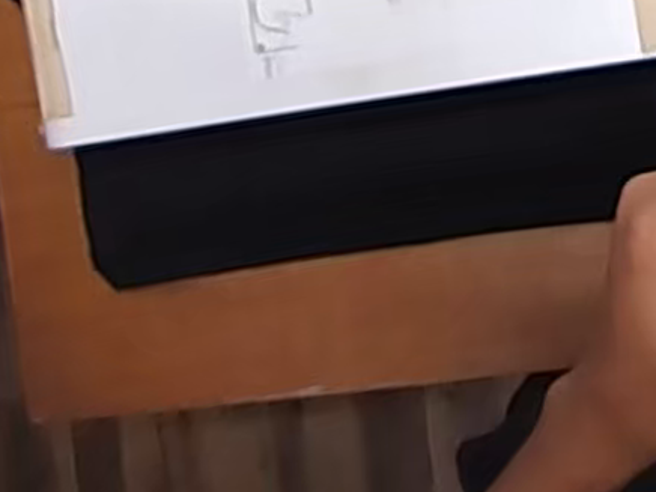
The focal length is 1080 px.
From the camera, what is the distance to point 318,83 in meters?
0.641

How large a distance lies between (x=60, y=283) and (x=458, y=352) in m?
0.298

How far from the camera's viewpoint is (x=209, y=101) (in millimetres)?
658

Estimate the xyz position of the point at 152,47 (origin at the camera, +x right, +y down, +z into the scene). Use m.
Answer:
(-0.099, -0.117, 0.668)

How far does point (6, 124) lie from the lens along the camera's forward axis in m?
0.861

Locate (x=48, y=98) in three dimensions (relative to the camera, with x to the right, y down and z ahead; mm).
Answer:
(-163, -90, 698)

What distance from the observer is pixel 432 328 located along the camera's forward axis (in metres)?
0.804

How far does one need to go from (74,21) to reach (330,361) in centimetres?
31.1

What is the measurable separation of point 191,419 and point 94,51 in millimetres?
1092

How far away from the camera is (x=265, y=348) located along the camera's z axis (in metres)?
0.859

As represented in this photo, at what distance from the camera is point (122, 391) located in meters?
0.863

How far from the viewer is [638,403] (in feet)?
1.051

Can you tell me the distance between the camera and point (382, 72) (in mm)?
627

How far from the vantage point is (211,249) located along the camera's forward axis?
772mm

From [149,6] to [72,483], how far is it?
4.010ft

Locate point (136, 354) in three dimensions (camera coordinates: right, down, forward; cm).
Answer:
(-13.8, 8.1, 85.9)
